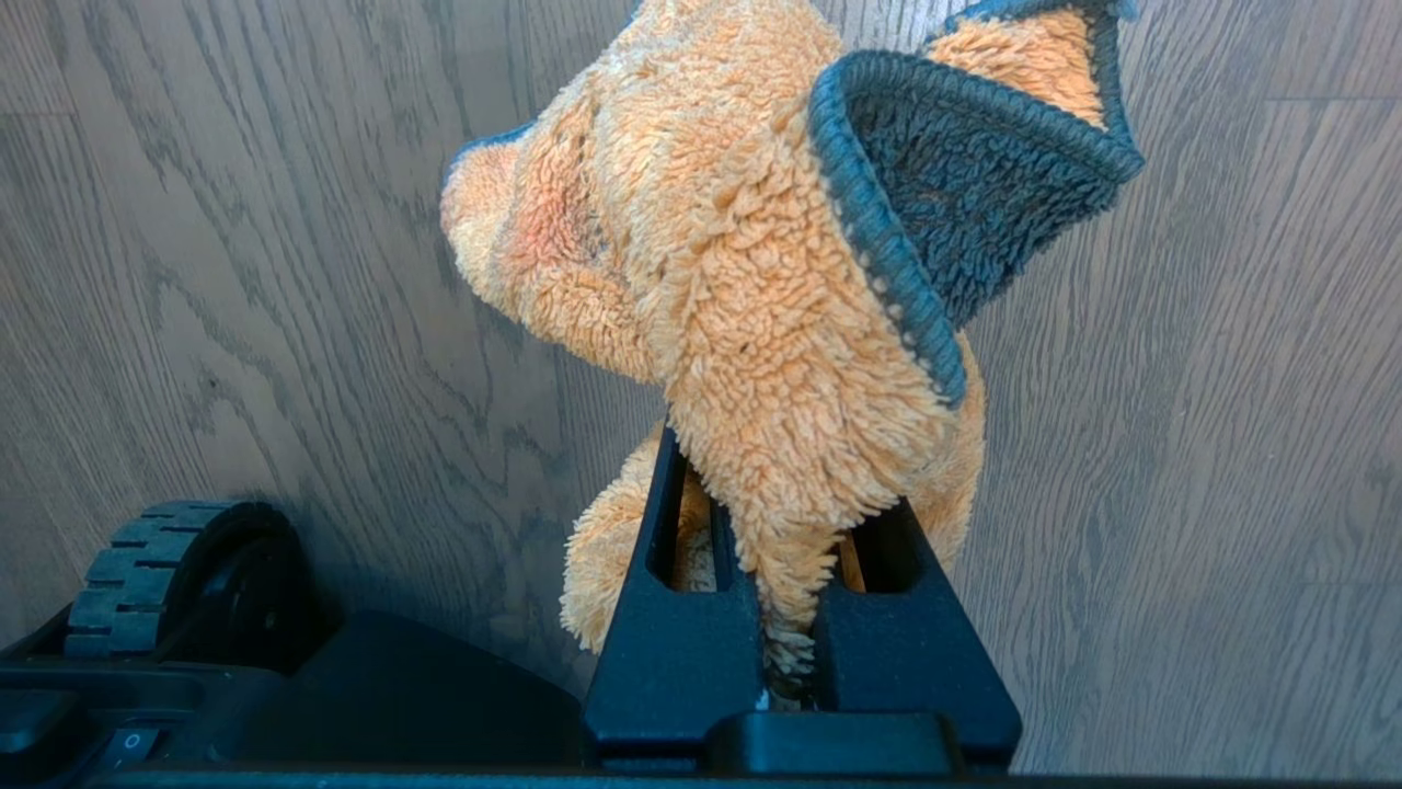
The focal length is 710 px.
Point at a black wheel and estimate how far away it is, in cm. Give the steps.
Location: (187, 549)
Endpoints: (161, 504), (188, 624)
Size in the image = √((188 - 161)² + (624 - 504)²) = 123 px
Physical size ≈ 7.5 cm
Depth = focal length × physical size / size in the image = 710 × 7.5 / 123 = 43.3 cm
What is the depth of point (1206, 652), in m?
0.51
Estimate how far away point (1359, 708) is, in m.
0.53
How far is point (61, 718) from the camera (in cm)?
30.7
